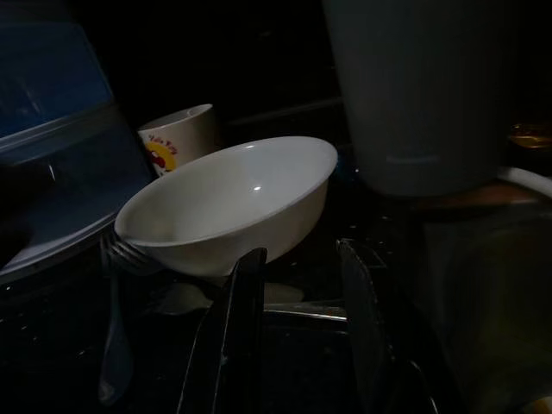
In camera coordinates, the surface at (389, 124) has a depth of 23.9 cm.
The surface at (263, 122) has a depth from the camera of 39.3 cm.
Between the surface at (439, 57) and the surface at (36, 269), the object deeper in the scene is the surface at (36, 269).
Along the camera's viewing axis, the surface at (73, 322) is 22.7 cm out.
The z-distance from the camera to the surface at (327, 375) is 14.5 cm.
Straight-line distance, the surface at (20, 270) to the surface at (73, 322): 12.9 cm.
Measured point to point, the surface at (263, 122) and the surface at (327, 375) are 29.9 cm apart.
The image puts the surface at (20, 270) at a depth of 31.1 cm.
